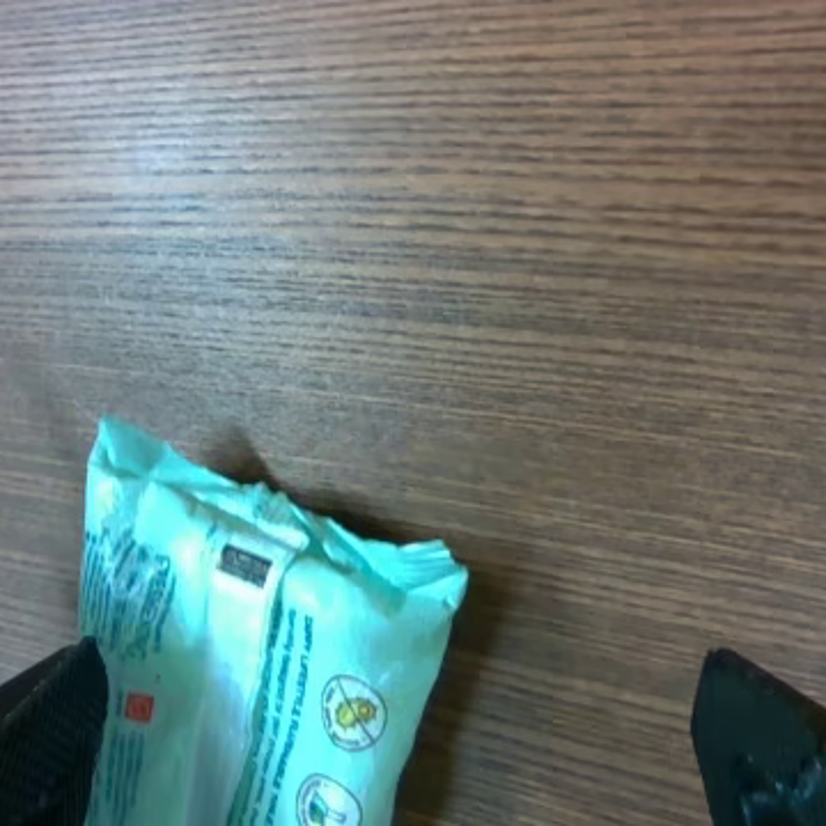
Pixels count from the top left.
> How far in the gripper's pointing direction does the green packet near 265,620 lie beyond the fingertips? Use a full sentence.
For the fingertips to be even with the green packet near 265,620, the arm must advance 0.031 meters.
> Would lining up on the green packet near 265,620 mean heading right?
nope
